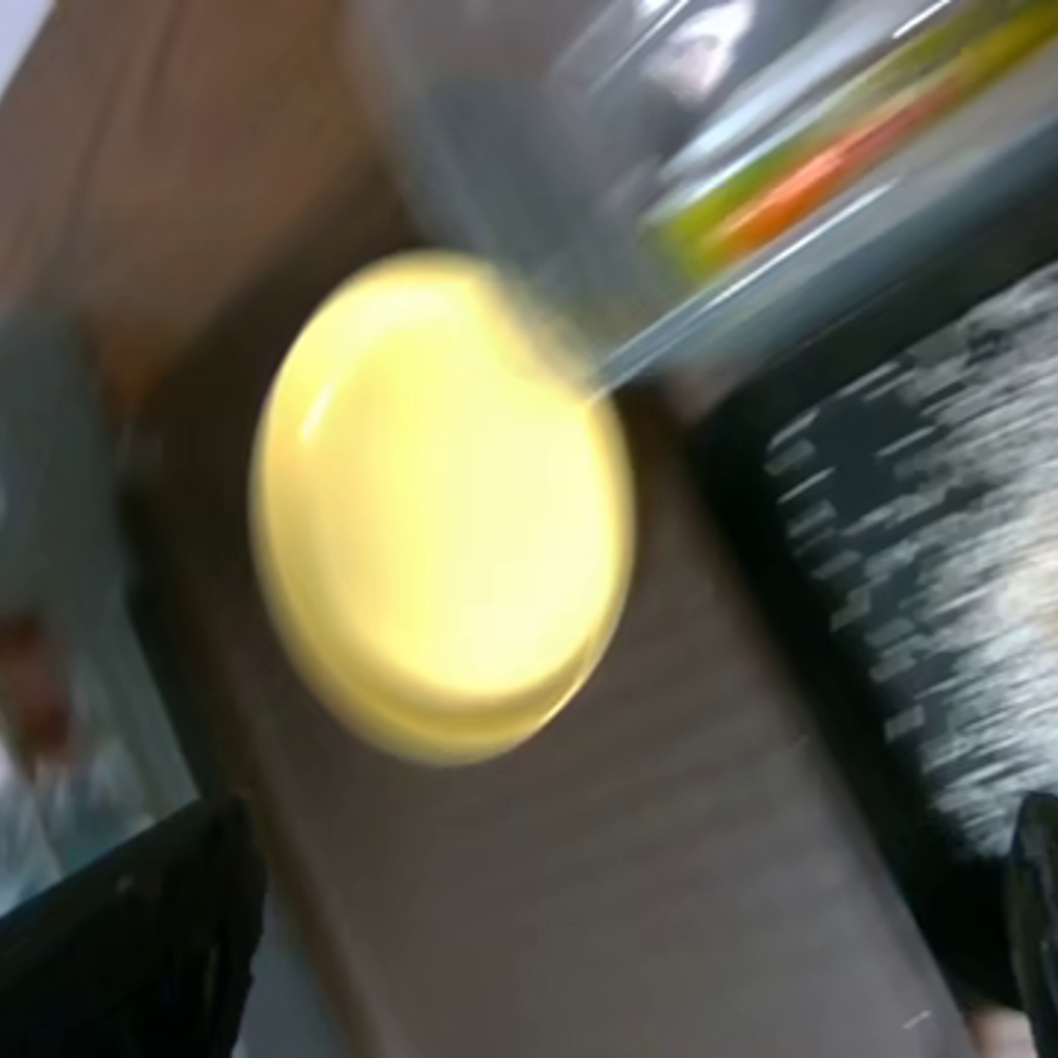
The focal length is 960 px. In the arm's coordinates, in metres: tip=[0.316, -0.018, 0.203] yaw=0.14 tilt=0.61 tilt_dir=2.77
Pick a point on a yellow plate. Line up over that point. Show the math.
Yellow plate: pixel (439, 454)
Where the gripper would land: (1009, 559)
Offset right in the image ~ -0.213 m
Offset up in the image ~ 0.022 m
Image right, in the arm's axes = (cos(yaw), sin(yaw)) = (cos(0.14), sin(0.14)) = (0.990, 0.140)
Image up, in the arm's axes = (-sin(yaw), cos(yaw)) = (-0.140, 0.990)
Move = offset right * image right + offset up * image up = -0.213 * (0.990, 0.140) + 0.022 * (-0.140, 0.990) = (-0.214, -0.008) m
Target = tip + move = (0.316, -0.018) + (-0.214, -0.008) = (0.102, -0.026) m
Distance to move = sqrt((-0.214)**2 + (-0.008)**2) = 0.214 m
Lined up before the move (within 0.02 m)? 0.214 >= 0.02, so no
